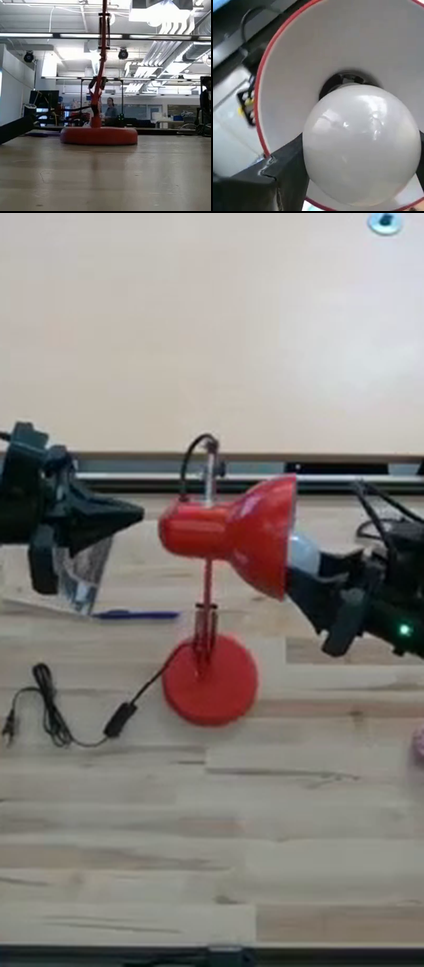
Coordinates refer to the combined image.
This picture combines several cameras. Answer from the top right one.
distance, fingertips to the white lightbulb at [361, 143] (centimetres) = 3
